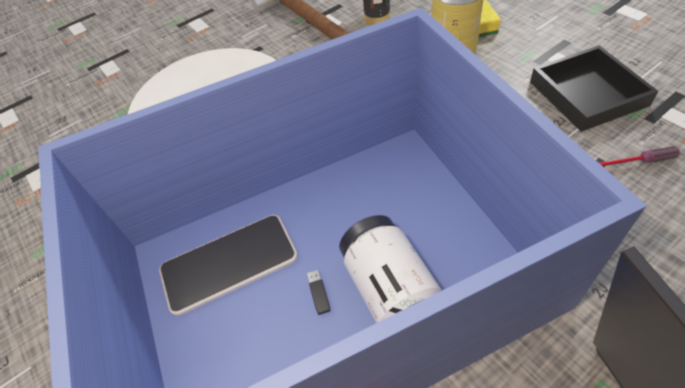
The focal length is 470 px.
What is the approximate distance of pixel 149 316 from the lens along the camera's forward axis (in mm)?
494

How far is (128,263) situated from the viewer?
50.1 cm

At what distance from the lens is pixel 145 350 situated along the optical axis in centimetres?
44.0

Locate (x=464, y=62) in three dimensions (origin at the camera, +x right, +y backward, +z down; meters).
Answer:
(0.116, -0.444, -0.125)

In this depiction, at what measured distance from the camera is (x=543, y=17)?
749 millimetres

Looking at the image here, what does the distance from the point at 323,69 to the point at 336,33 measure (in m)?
0.28

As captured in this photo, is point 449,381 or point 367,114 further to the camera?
point 367,114

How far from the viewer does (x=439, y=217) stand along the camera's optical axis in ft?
1.75

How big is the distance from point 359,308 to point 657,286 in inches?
10.99

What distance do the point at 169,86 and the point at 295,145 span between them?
0.30 m

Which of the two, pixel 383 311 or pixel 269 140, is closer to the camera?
pixel 383 311

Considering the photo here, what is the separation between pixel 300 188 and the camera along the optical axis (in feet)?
1.90

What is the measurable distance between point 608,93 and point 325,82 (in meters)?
0.40

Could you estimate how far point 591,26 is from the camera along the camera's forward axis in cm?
72.3

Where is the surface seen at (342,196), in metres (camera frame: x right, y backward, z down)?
(0.000, -0.565, 0.003)

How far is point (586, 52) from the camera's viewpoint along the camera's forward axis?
649 mm

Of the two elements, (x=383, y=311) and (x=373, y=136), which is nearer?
(x=383, y=311)
